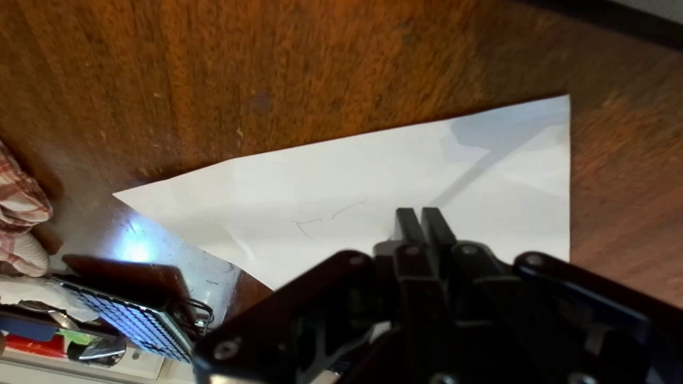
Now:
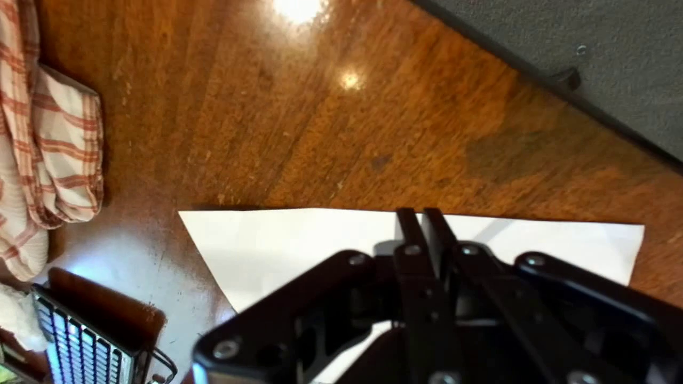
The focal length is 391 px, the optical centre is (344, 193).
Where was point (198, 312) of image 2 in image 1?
[195, 266]
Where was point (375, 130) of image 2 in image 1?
[239, 67]
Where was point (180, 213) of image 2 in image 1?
[116, 195]
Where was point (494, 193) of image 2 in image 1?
[394, 100]
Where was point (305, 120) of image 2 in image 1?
[164, 75]
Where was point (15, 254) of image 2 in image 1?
[16, 257]
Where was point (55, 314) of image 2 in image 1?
[84, 294]
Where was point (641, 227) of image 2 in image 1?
[567, 97]
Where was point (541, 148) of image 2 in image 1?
[422, 37]
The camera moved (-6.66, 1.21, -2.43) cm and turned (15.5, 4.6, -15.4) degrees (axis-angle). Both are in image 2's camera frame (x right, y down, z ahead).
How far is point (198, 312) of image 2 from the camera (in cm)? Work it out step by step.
Match in image 1: (195, 266)
Lens distortion: small
Without the rotation = (195, 266) rotated by (-15.5, -4.6, 15.4) degrees = (113, 334)
Shift in x = 113 − 198 = -85 px
Pixels from centre = 113 − 344 = -231 px
Depth = (focal length × move right − pixels from centre × move ahead) / shift = (391 × (-6.66) − (-231) × (-2.43)) / (-85) = (-2604.06 − 561.33) / (-85) = -3165.39 / (-85) = 37.2 cm
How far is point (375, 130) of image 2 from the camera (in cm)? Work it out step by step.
Match in image 1: (239, 67)
Lens distortion: small
Without the rotation = (239, 67) rotated by (-15.5, -4.6, 15.4) degrees = (234, 148)
Shift in x = 234 − 375 = -141 px
Pixels from centre = 234 − 344 = -110 px
Depth = (focal length × move right − pixels from centre × move ahead) / shift = (391 × (-6.66) − (-110) × (-2.43)) / (-141) = (-2604.06 − 267.3) / (-141) = -2871.36 / (-141) = 20.4 cm
